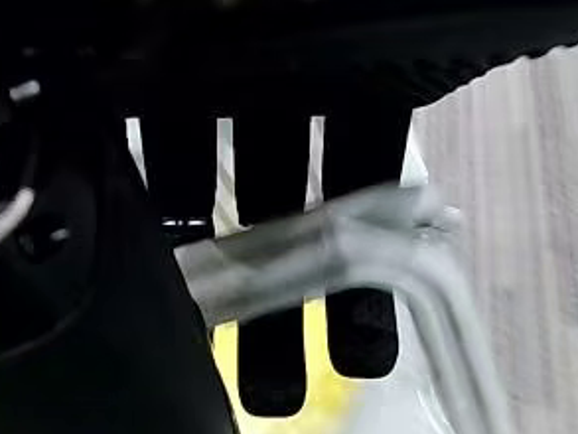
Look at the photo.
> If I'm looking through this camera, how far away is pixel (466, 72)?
Roughly 69mm.
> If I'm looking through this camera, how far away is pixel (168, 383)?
Roughly 69mm.
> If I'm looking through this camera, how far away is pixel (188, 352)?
Roughly 72mm.
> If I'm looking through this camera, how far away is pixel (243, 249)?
Roughly 106mm.
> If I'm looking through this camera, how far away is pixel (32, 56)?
Roughly 55mm.
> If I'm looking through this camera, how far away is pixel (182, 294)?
Roughly 72mm.
